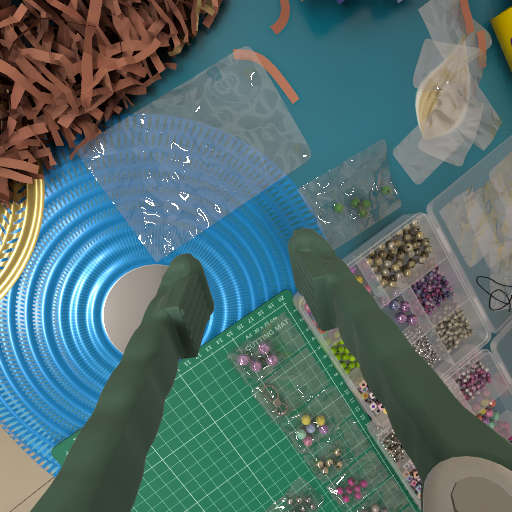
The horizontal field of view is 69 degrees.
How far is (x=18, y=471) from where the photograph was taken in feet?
3.292

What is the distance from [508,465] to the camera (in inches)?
2.64

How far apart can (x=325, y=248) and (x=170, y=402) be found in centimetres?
20.6

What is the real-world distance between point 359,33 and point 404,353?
28.6 centimetres

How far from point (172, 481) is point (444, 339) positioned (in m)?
0.261

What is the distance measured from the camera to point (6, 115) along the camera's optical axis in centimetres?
22.7

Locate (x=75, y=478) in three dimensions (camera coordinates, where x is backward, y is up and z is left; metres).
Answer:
(-0.083, -0.050, 0.040)

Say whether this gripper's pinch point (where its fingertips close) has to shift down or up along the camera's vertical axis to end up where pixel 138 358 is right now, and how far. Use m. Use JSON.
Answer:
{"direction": "down", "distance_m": 0.024}

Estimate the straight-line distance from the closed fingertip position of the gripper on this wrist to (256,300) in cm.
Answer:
12.8

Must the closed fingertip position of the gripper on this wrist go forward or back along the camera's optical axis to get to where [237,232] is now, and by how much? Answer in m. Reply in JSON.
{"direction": "forward", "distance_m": 0.115}

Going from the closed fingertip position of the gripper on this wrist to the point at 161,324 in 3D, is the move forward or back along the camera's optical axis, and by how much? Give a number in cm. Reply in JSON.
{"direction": "back", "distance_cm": 4.1}

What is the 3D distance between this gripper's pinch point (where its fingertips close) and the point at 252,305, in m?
0.129

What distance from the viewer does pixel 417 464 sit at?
8.6 cm

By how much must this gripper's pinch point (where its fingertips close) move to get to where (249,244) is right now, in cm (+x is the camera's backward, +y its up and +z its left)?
(-11.8, 1.8, 0.2)

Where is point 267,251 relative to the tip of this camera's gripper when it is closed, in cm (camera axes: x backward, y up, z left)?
(-12.2, 1.2, -1.2)

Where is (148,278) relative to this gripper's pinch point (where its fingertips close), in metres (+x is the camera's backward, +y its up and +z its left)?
(-0.106, -0.009, 0.079)

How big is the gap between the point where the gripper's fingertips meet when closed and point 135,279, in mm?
136

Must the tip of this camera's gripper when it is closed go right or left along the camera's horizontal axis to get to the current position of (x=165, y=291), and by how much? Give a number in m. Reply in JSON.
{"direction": "left", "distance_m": 0.035}

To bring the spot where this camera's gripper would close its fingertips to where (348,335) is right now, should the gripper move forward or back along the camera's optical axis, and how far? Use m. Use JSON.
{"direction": "back", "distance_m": 0.053}

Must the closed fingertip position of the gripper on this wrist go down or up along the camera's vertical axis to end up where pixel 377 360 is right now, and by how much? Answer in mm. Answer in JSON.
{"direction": "down", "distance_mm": 20}
